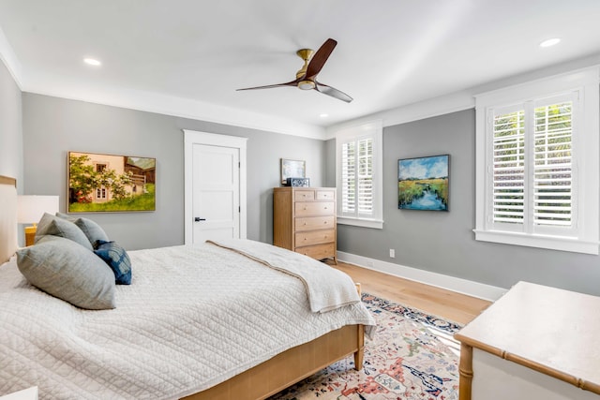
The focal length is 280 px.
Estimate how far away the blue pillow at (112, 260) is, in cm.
169.2
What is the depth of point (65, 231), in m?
1.583
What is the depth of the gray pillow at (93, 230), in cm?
201.6
